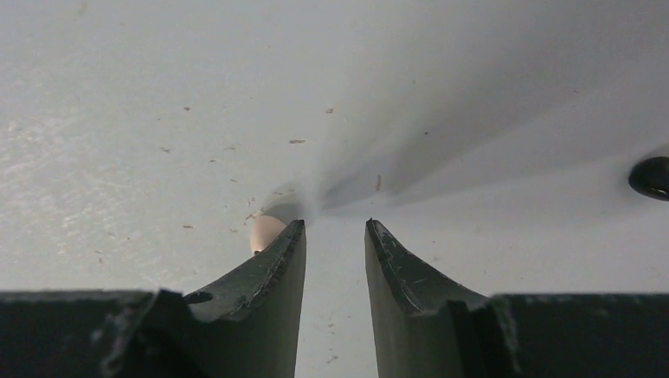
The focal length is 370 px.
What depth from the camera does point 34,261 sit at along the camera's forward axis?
169mm

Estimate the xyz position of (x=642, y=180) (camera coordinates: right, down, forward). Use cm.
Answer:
(12.4, -0.3, 14.7)

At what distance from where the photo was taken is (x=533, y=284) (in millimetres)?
181

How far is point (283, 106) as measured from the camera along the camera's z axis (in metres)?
0.137

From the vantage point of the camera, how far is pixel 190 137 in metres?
0.142

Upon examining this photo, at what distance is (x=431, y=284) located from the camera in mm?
82

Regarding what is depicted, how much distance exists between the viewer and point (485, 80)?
0.134 meters

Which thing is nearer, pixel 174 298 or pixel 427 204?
pixel 174 298

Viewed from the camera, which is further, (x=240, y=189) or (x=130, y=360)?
(x=240, y=189)

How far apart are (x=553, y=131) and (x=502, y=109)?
2.4 cm

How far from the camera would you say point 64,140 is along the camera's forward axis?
0.142 m

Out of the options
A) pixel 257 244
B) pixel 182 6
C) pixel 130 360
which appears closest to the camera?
pixel 130 360

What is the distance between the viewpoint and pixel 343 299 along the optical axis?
18.3 cm

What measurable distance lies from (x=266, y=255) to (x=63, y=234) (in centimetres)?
11.6

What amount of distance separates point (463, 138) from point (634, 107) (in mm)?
66

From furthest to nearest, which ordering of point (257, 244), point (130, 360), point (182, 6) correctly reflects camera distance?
1. point (257, 244)
2. point (182, 6)
3. point (130, 360)

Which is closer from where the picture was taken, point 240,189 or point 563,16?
point 563,16

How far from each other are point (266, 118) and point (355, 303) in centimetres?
10.1

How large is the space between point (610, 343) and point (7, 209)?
20.4cm

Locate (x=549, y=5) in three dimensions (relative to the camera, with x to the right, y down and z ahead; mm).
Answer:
(72, -61, 122)

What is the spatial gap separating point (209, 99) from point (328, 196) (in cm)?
6.0

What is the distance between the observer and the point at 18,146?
0.468ft

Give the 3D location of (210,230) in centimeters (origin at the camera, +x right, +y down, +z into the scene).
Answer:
(-5.4, 1.8, 16.3)
